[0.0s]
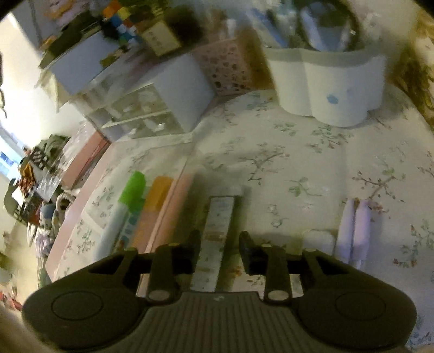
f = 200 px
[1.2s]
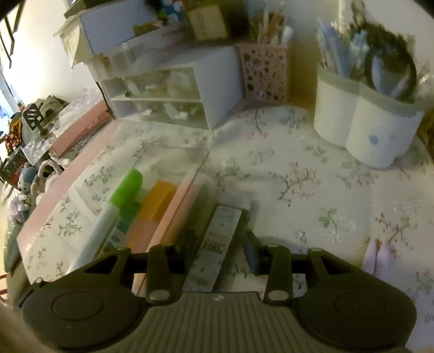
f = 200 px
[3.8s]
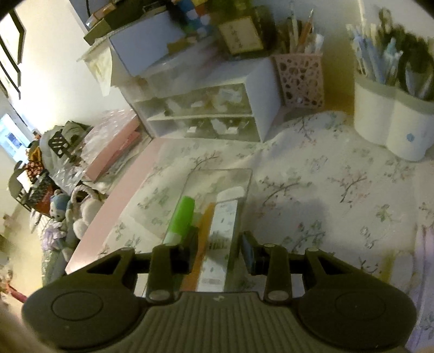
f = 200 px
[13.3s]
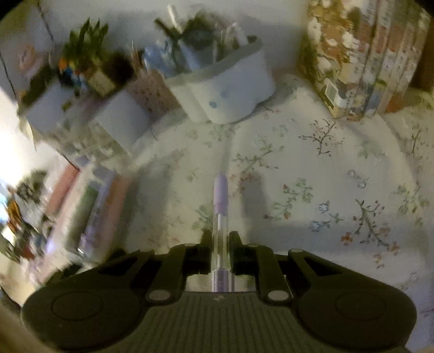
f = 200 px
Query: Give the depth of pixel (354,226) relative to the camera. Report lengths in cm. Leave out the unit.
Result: 13.3
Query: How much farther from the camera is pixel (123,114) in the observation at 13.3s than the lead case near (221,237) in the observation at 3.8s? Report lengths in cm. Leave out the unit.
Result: 19.2
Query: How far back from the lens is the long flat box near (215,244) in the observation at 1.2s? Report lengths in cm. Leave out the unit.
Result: 16.7
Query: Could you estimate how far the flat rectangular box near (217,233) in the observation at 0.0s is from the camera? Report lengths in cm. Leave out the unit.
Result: 17.8
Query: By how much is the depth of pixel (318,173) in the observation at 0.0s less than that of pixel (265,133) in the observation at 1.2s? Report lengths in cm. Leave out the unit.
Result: 7.0
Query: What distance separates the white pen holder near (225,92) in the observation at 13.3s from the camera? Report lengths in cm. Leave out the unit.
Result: 22.6
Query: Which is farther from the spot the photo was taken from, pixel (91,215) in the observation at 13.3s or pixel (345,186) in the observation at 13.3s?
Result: pixel (91,215) in the observation at 13.3s
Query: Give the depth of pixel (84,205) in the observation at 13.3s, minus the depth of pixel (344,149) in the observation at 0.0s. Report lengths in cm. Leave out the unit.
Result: 5.8
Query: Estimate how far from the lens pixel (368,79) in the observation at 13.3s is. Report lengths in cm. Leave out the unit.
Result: 14.0
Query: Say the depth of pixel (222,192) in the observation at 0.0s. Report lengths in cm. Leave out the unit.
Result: 20.4
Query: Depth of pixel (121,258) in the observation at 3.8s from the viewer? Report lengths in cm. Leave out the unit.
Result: 7.5
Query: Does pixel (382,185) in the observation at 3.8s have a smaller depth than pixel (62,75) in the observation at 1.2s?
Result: Yep.
